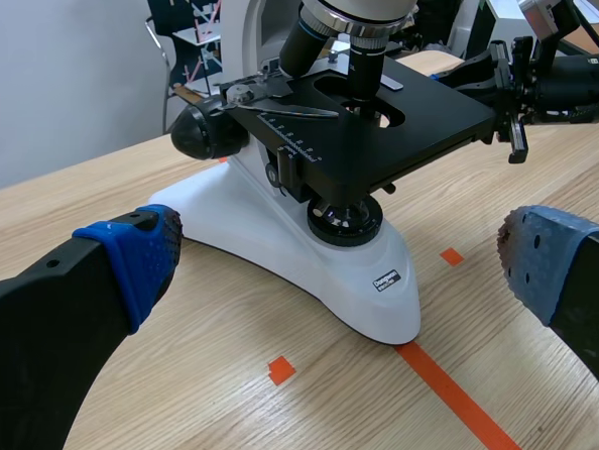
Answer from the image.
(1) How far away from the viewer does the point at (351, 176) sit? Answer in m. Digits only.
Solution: 0.214
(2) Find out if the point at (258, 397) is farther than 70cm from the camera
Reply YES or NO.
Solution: NO
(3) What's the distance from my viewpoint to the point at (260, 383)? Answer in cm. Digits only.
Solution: 31.6
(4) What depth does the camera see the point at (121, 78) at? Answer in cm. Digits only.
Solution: 130.5
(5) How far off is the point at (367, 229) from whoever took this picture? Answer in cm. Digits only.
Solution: 32.3
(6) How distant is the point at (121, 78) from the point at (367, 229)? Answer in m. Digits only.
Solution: 1.268
